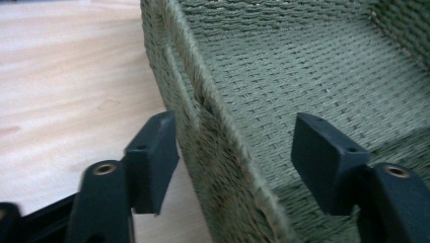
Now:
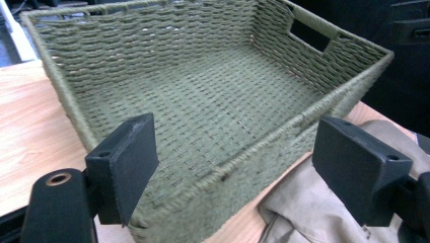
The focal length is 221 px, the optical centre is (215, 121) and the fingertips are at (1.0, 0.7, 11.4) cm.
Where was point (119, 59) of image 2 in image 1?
[219, 7]
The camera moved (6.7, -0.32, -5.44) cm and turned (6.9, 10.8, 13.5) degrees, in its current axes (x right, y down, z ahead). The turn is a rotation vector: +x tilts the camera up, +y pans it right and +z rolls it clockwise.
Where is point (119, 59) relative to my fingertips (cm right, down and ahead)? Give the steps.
Same point in image 1: (219, 7)
Lens distortion: small
Corrected for the turn = (219, 7) rotated by (-6.9, -10.8, -13.5) degrees = (155, 43)
Parallax in x = 155 - 119 = 36 px
Pixels from centre = 155 - 215 = -60 px
Depth = (focal length * move right - pixels from centre * move ahead) / parallax = (221 * 6.7 - (-60) * (-5.44)) / 36 = (1480.7 - 326.4) / 36 = 1154.3 / 36 = 32.1 cm
Right of the camera: about -14.0 cm
Down from the camera: about -9.2 cm
From the fingertips = (right, down, depth) - fingertips = (-14.0, -9.2, 32.1) - (1.0, 0.7, 11.4) = (-15.0, -9.9, 20.7) cm
If I closed now, would that point be between the fingertips? no
